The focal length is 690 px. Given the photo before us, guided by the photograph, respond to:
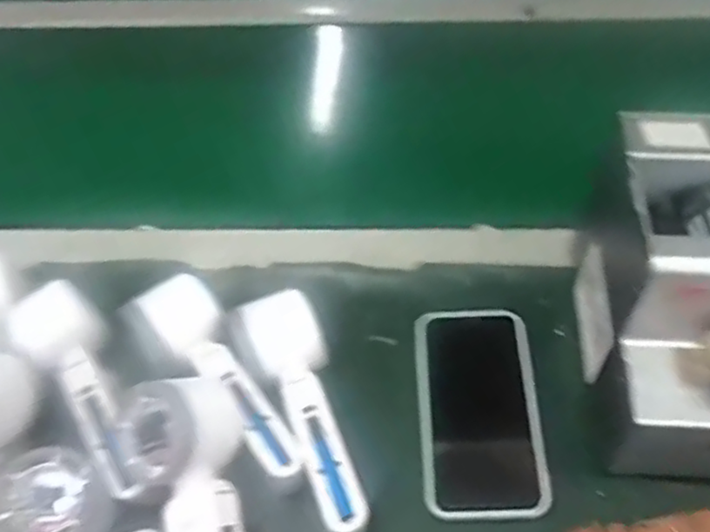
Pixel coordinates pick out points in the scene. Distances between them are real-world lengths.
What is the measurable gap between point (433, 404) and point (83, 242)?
1.037 feet

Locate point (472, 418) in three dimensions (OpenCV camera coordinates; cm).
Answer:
(7.6, 10.0, 44.9)

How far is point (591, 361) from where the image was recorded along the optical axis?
45.6 centimetres

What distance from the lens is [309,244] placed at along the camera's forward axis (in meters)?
0.55

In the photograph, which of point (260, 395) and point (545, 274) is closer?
point (260, 395)

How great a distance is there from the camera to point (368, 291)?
1.685ft

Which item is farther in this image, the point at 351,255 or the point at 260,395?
the point at 351,255

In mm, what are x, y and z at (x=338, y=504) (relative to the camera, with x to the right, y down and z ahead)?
(-9, 137, 395)

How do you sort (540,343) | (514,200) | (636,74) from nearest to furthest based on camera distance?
1. (540,343)
2. (636,74)
3. (514,200)

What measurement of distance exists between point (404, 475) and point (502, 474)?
61 millimetres

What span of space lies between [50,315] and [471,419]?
0.950ft

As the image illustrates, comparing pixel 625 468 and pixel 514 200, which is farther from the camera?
pixel 514 200

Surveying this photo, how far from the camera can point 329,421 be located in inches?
16.53

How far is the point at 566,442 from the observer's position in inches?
17.36

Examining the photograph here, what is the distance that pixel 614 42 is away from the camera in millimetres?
712

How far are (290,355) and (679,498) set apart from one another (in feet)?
0.84

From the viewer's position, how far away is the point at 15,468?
15.48 inches

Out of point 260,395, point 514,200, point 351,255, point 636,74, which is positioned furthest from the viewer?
point 514,200

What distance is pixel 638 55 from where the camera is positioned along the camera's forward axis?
2.353 feet

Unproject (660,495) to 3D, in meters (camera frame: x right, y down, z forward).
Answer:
(0.188, 0.141, 0.420)

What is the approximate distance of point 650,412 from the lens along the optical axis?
0.38 m

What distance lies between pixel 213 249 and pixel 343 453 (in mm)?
219

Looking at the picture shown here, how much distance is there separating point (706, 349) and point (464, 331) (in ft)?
0.52
